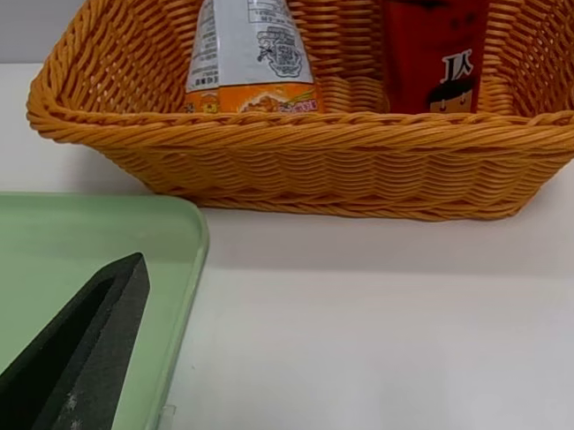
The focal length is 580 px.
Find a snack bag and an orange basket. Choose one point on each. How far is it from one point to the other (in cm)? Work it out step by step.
Snack bag: pixel (249, 70), depth ≈ 30.1 cm
Orange basket: pixel (351, 161), depth ≈ 27.9 cm
Difference in the image plane ≈ 7.4 cm
Depth difference = 30.1 - 27.9 = 2.2 cm
Total distance = √(difference in the image plane² + depth difference²) = √(7.4² + 2.2²) = 7.7 cm
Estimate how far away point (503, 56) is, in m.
0.378
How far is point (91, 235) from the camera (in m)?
0.338
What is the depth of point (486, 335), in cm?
28.7
